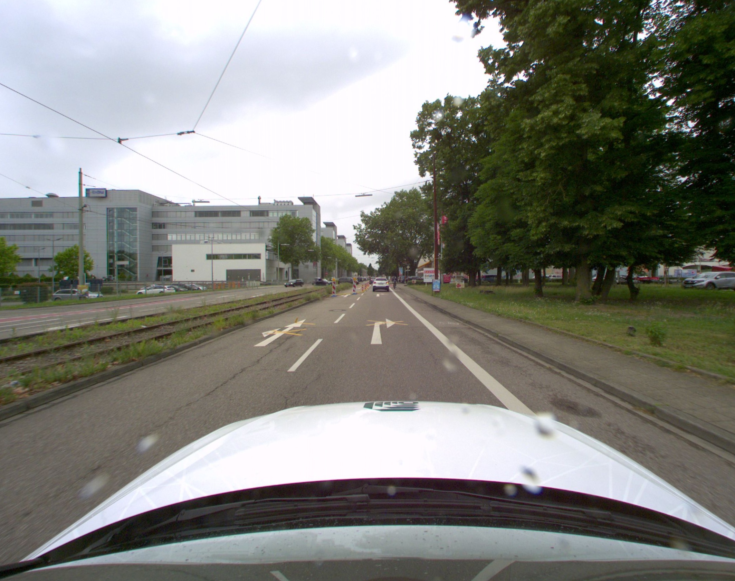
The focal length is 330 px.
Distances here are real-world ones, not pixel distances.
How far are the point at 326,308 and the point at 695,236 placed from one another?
17161mm

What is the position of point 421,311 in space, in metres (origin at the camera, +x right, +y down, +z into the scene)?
(2.61, 0.99, 15.92)

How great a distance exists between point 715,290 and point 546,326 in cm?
2117

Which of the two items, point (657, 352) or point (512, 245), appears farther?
point (512, 245)

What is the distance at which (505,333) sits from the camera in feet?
28.5

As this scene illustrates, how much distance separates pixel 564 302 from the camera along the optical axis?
18311 mm

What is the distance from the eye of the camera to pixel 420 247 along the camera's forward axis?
7369 centimetres

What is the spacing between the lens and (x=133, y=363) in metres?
6.46

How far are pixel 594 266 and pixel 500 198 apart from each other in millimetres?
7339

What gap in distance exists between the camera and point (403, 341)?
817 cm

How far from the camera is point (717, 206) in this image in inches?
526

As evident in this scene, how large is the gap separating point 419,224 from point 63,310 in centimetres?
5719

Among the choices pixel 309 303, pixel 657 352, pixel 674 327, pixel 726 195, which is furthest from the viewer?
pixel 309 303

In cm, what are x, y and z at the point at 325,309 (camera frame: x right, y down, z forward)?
(-210, 95, 1724)

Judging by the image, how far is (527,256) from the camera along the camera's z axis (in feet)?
58.1

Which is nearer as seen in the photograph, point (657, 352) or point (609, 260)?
point (657, 352)

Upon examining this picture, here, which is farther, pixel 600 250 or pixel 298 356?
pixel 600 250

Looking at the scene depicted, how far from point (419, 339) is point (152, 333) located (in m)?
8.97

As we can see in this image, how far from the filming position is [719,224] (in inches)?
504

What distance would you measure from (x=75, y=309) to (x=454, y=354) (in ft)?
87.7

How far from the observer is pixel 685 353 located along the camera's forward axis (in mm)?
5716

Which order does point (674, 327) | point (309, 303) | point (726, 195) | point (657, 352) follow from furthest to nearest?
point (309, 303)
point (726, 195)
point (674, 327)
point (657, 352)

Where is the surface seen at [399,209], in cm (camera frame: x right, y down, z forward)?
(710, -1743, 7178)
